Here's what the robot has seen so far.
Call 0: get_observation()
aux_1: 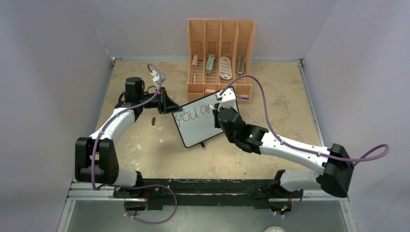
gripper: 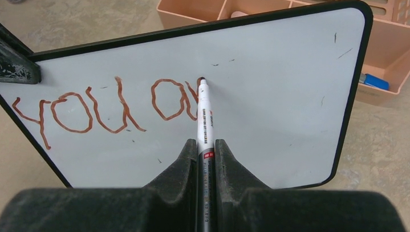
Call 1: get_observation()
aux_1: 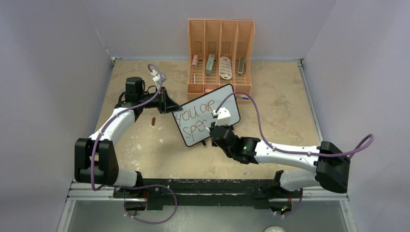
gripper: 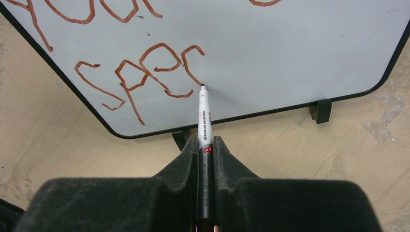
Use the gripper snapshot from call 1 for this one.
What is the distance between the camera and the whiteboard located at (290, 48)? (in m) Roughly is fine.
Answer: 0.18
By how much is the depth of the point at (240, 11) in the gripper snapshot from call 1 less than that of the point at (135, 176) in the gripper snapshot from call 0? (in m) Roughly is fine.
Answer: 0.11
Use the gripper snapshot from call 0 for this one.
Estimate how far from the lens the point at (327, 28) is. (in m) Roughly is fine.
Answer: 0.18
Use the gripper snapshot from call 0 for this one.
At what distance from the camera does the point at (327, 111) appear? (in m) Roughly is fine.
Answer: 0.22
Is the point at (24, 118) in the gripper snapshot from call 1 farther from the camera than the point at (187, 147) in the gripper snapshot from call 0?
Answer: Yes.
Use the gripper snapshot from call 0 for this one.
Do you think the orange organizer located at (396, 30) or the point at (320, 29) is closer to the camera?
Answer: point at (320, 29)
